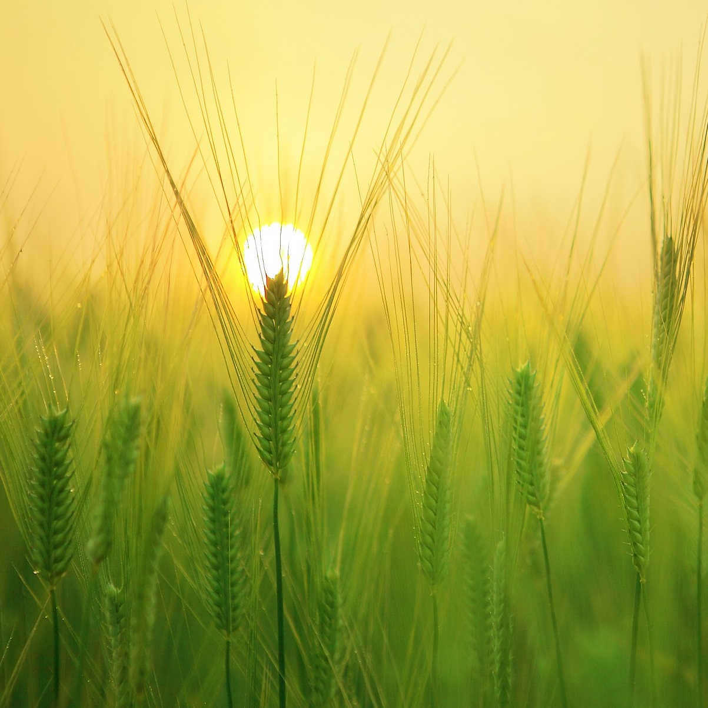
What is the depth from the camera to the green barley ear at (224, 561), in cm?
71.2
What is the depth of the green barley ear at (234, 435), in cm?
76.7
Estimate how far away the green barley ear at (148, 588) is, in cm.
70.7
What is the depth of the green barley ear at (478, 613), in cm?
75.2
